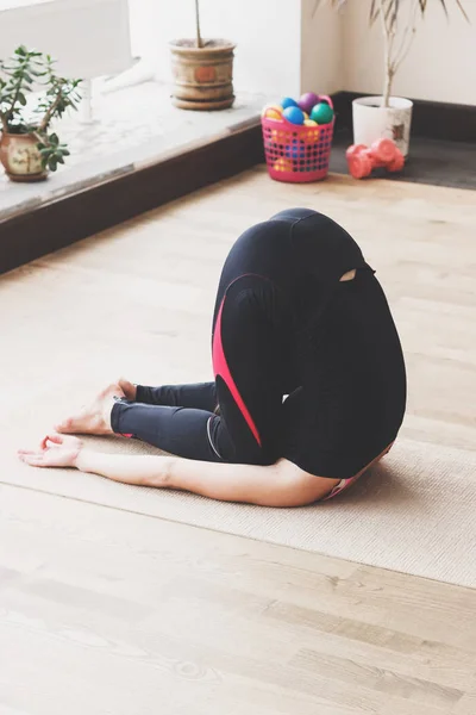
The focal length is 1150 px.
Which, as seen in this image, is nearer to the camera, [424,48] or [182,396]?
[182,396]

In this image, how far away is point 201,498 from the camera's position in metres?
2.42

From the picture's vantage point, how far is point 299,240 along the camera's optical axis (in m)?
2.26

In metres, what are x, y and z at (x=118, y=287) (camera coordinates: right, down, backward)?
(-0.38, -0.22, -3.69)

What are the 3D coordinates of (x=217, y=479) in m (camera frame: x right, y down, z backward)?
(-0.04, 0.25, -2.39)

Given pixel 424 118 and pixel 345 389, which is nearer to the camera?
pixel 345 389

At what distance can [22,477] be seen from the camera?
2.50 m

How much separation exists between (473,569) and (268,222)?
0.78 m

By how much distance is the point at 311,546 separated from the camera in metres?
2.25

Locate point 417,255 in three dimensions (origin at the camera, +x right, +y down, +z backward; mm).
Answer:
(610, -347, -3936)

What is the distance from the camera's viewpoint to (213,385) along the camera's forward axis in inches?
103

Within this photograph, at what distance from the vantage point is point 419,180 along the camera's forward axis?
15.7 feet

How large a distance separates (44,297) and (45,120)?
2.48ft

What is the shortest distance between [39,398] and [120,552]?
75 centimetres

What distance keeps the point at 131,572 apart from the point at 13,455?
1.82 ft

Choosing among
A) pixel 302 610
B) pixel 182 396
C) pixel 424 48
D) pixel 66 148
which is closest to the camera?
pixel 302 610

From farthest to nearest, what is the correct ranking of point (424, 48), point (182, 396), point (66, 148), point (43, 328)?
1. point (424, 48)
2. point (66, 148)
3. point (43, 328)
4. point (182, 396)

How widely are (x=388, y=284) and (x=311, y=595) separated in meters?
1.75

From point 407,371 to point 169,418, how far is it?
0.78 m

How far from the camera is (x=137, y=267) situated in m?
3.87

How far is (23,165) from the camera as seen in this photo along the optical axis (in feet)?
13.3

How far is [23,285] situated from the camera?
3701 mm

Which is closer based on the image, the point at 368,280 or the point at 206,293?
the point at 368,280
